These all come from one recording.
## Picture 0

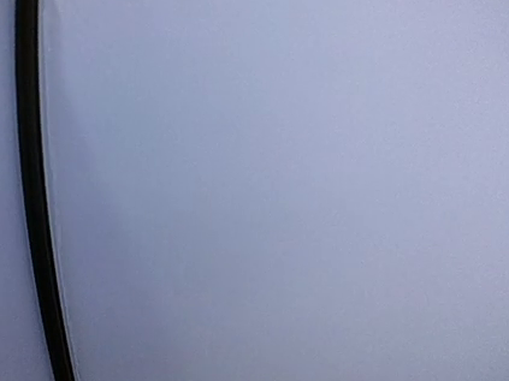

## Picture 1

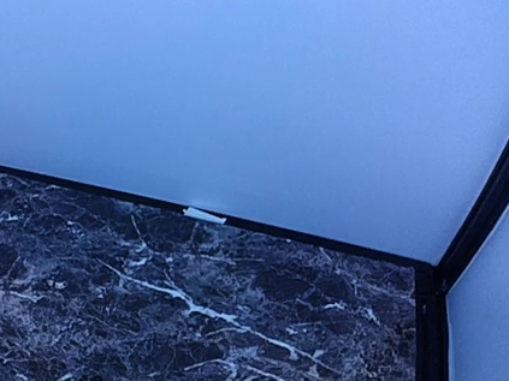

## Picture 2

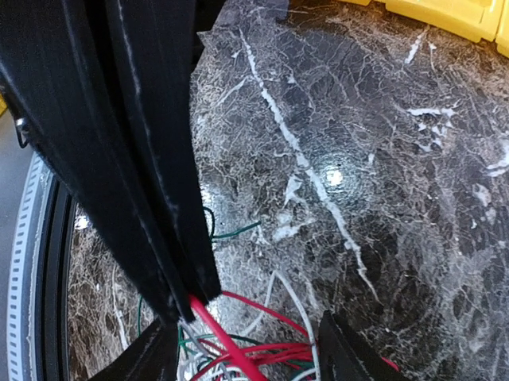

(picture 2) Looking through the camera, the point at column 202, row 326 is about 154 millimetres away.
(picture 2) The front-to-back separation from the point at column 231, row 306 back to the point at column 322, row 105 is 36 millimetres.
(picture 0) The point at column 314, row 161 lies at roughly 640 millimetres from the camera.
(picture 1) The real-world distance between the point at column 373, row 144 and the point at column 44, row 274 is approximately 446 millimetres.
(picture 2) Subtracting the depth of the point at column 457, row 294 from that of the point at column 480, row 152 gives 24 millimetres.
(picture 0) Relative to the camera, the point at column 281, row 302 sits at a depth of 679 millimetres.
